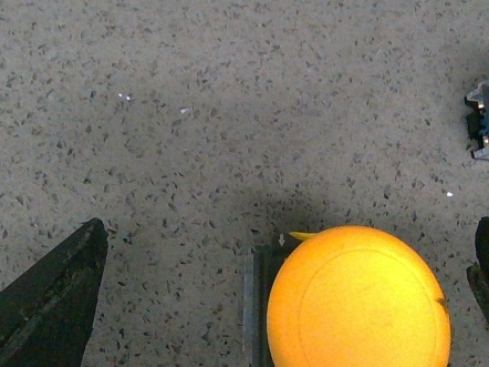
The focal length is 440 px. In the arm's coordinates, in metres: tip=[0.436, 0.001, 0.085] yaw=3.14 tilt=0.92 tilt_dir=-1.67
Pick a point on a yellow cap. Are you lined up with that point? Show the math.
Yellow cap: at (359, 323)
Going straight down, the gripper lands at: (242, 258)
Offset right in the image ≈ 0.012 m
Offset up in the image ≈ -0.021 m
Image right, in the arm's axes = (cos(yaw), sin(yaw)) = (cos(3.14), sin(3.14)) = (-1.000, 0.002)
Image up, in the arm's axes = (-sin(yaw), cos(yaw)) = (-0.002, -1.000)
Move = offset right * image right + offset up * image up = 0.012 * (-1.000, 0.002) + (-0.021) * (-0.002, -1.000) = (-0.012, 0.021) m
Target = tip + move = (0.436, 0.001) + (-0.012, 0.021) = (0.424, 0.022) m
Distance to move = sqrt((-0.012)^2 + 0.021^2) = 0.024 m
Lined up (within 0.02 m)? 0.024 >= 0.02, so no
